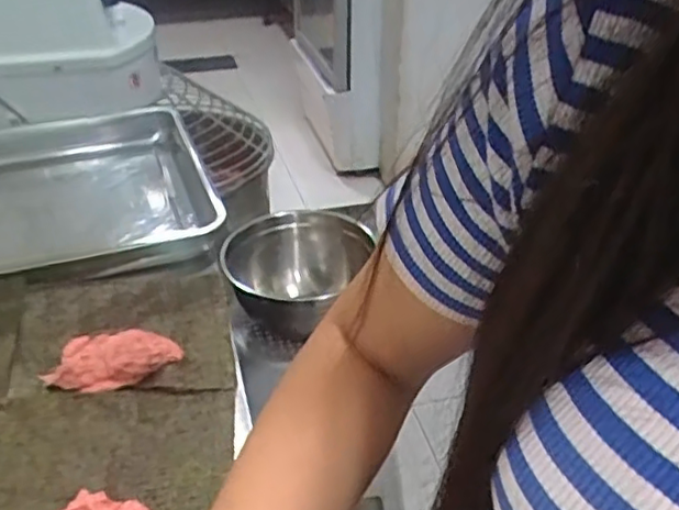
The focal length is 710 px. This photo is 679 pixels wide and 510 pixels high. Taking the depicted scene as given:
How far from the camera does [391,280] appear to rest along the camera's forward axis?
1.020 ft

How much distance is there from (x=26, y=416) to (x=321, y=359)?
14.41 inches

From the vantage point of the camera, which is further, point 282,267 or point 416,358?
point 282,267

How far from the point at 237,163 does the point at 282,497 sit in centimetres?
107.7

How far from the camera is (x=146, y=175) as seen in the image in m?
1.007

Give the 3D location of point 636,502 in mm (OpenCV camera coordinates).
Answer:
(70, 58, 168)

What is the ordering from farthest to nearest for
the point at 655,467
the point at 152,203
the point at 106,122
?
the point at 106,122 → the point at 152,203 → the point at 655,467

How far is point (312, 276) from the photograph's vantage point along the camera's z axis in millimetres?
1297

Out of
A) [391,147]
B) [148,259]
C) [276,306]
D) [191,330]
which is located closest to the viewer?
[191,330]

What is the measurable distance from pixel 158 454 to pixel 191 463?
0.032 meters

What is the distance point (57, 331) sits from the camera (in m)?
0.706

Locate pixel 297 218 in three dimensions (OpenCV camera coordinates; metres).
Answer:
(-0.078, -0.068, 1.319)

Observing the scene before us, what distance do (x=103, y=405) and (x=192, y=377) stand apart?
7.9cm

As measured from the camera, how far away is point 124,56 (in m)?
1.233

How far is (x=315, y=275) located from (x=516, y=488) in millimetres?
1106

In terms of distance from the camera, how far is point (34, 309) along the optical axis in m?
0.719

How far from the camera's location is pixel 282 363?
1.191 metres

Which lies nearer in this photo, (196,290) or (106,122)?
(196,290)

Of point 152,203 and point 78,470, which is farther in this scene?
point 152,203

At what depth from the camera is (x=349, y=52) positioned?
7.013 ft

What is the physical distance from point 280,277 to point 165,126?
376 mm

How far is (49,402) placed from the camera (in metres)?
0.624

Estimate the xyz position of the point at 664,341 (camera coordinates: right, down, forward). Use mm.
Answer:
(80, 21, 175)
